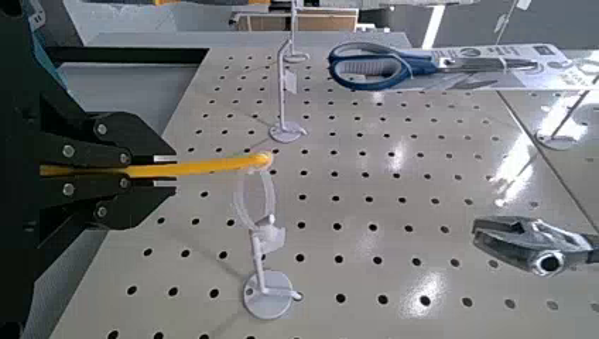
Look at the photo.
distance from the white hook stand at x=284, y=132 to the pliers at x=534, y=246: 24 cm
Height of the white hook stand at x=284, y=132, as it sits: 7 cm
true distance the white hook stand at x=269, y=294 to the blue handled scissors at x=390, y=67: 20 cm
